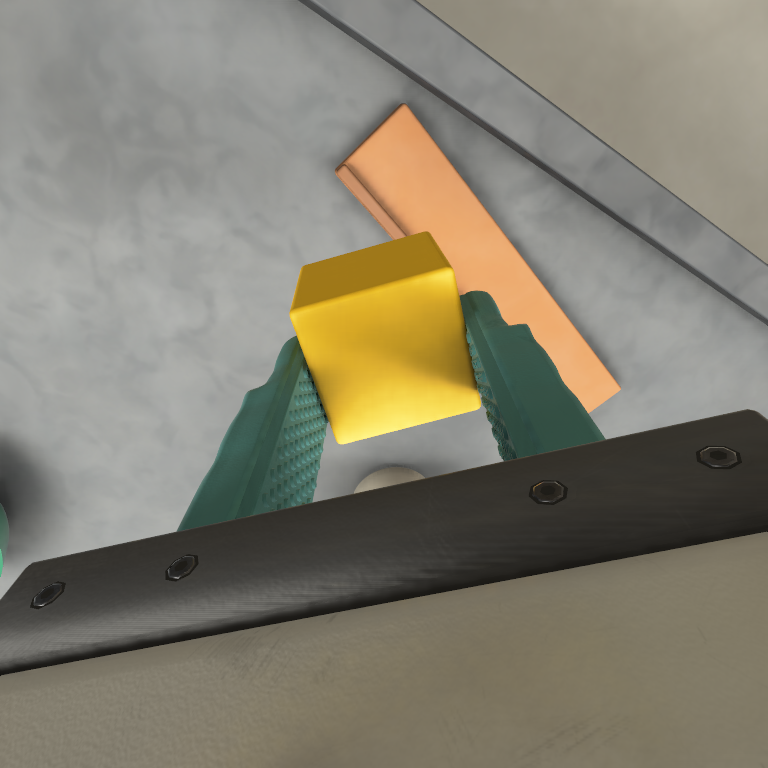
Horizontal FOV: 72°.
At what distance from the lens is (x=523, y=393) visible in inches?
4.32

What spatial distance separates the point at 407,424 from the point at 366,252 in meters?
0.061

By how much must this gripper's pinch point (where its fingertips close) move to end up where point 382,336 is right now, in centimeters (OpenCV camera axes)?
(-0.3, 0.0, -3.2)

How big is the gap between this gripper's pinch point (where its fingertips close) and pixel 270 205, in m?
0.215

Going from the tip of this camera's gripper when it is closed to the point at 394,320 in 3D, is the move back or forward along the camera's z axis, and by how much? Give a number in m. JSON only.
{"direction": "back", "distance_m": 0.034}

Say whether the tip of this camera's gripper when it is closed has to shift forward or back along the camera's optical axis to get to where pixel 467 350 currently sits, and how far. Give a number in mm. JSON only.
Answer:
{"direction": "back", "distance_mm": 28}

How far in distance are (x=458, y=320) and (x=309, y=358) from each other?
4.5cm

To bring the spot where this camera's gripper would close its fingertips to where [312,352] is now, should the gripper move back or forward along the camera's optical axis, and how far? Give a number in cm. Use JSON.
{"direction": "back", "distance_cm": 3.1}

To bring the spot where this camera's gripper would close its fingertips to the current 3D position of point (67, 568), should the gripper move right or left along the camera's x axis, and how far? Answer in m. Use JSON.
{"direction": "left", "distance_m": 0.051}

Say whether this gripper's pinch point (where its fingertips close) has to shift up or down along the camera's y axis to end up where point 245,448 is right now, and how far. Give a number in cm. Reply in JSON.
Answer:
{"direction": "down", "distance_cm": 2.8}

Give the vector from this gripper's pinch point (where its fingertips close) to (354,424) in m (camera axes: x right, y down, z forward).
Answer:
(-0.012, 0.026, -0.018)

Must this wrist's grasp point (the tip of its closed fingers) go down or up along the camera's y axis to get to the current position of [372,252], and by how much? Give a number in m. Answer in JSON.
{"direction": "up", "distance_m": 0.031}

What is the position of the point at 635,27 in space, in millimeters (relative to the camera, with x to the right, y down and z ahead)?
(535, -758, 1129)

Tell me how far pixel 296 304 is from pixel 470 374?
0.183ft

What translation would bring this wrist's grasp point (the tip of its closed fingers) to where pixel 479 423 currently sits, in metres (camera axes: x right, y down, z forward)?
(0.079, 0.047, 0.270)

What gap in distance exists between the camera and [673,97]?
47.30 inches

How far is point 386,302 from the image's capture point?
148mm

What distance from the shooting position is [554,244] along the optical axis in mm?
389

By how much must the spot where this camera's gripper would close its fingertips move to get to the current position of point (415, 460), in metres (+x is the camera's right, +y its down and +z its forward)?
(0.025, 0.081, 0.281)

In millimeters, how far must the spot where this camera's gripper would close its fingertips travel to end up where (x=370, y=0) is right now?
216
